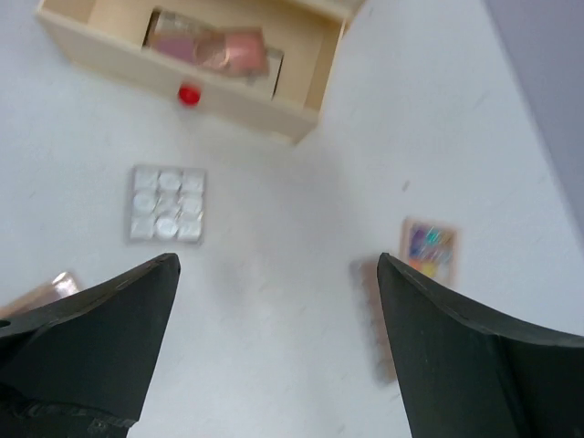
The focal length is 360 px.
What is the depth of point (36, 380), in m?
0.069
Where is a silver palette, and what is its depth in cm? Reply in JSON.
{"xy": [166, 203], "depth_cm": 33.1}
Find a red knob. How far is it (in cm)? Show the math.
Position in the image: (189, 94)
Endpoints: (177, 92), (200, 97)
Size in the image = √((200 - 177)² + (97 - 92)²) = 24 px
Actual size ≈ 2.0 cm
Depth = focal length · actual size / size in the image = 360 · 2.0 / 24 = 30.0 cm
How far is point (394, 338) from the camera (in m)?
0.128
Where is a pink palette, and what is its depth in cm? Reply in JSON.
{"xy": [208, 50], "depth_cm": 32.1}
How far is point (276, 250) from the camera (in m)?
0.356
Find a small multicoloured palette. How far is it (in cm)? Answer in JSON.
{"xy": [428, 247], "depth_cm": 39.8}
